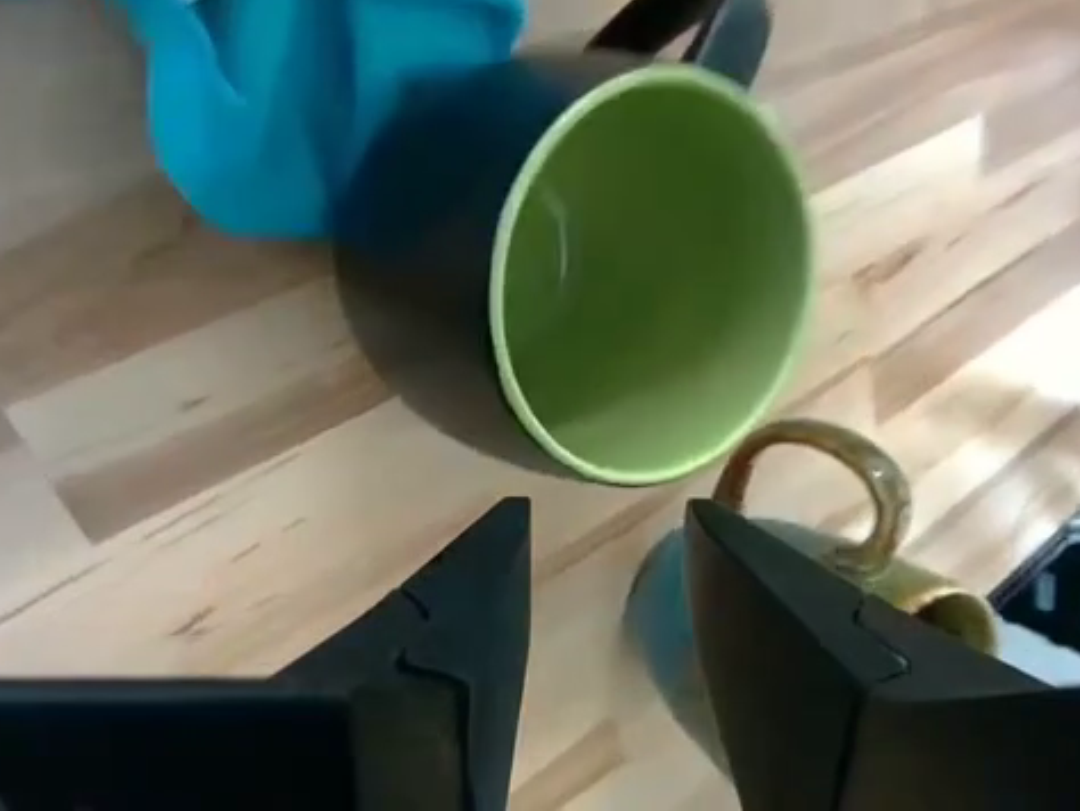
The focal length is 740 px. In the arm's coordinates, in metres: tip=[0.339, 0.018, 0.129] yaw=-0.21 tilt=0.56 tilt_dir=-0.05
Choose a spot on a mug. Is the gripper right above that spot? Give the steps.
Mug: pixel (650, 279)
Going straight down, the gripper lands at: (333, 364)
Gap right in the picture ≈ 0.081 m
Gap up in the picture ≈ 0.026 m
Picture right, in the arm's axes = (cos(yaw), sin(yaw)) = (cos(-0.21), sin(-0.21)) = (0.978, -0.208)
Picture up, in the arm's axes = (-sin(yaw), cos(yaw)) = (0.208, 0.978)
Move = gap right * picture right + gap up * picture up = 0.081 * (0.978, -0.208) + 0.026 * (0.208, 0.978) = (0.085, 0.009) m
New position = tip + move = (0.339, 0.018) + (0.085, 0.009) = (0.424, 0.027) m
Distance to move = sqrt(0.085^2 + 0.009^2) = 0.085 m
Lined up (within 0.02 m)? 0.085 >= 0.02, so no
